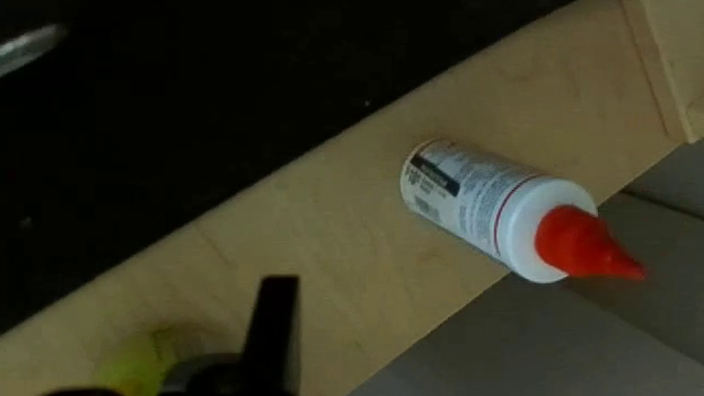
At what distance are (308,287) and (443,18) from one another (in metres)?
0.140

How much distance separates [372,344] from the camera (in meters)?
0.405

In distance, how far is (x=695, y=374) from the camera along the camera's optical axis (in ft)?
2.377

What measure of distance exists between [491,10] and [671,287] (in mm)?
636

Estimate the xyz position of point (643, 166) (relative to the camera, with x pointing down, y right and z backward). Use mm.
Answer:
(-17, 160, -440)

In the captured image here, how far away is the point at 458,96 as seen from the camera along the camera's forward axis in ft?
1.272

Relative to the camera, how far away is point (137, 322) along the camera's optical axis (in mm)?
358

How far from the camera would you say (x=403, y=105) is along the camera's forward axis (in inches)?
14.91

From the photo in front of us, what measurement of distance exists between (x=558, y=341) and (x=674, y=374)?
139 millimetres

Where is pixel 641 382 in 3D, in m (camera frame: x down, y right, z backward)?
(0.173, 0.272, -0.748)

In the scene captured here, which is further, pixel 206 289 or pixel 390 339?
pixel 390 339

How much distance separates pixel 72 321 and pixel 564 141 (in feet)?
0.828

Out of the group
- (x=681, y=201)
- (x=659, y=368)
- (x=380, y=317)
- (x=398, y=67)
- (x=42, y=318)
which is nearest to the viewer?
(x=42, y=318)

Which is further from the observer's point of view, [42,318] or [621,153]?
[621,153]

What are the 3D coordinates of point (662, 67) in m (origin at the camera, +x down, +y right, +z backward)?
(-0.066, 0.158, -0.408)

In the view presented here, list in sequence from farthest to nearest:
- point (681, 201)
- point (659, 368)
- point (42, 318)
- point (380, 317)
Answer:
point (681, 201) → point (659, 368) → point (380, 317) → point (42, 318)

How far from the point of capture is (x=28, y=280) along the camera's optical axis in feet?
1.098

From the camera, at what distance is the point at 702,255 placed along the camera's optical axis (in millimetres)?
930

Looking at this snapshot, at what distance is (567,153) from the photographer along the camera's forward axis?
41.9 centimetres

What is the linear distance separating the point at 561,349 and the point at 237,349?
0.543 meters

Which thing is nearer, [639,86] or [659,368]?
[639,86]

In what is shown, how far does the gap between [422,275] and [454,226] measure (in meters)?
0.072

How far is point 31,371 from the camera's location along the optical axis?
1.135ft
